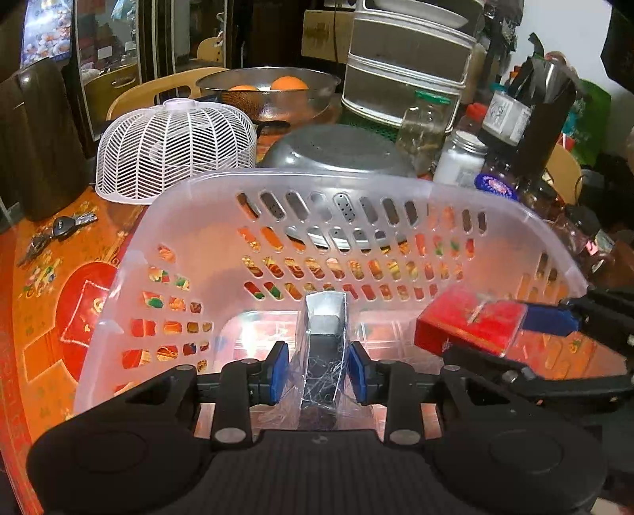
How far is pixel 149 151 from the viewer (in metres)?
0.244

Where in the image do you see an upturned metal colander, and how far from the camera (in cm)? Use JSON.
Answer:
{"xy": [337, 154], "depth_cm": 33.7}

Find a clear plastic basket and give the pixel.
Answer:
[277, 186]

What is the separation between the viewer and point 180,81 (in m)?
0.555

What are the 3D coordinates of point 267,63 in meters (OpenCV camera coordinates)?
(-0.198, -0.871, 0.934)

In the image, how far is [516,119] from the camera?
0.991ft

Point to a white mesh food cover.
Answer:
(174, 151)

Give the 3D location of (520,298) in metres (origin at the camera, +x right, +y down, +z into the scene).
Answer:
(0.172, 0.015, 0.206)

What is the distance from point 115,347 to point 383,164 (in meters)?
0.333

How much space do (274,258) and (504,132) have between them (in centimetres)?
37.6

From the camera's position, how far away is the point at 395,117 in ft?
1.489

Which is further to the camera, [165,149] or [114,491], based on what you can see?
[165,149]

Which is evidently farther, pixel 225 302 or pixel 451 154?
pixel 451 154

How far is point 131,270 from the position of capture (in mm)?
120

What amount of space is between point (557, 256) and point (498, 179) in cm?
22.2

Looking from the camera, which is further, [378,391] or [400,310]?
[400,310]

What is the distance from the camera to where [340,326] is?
5.42 inches

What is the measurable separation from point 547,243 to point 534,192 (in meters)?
0.206

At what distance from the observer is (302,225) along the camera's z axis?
20.4cm

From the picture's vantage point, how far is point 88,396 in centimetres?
7.9
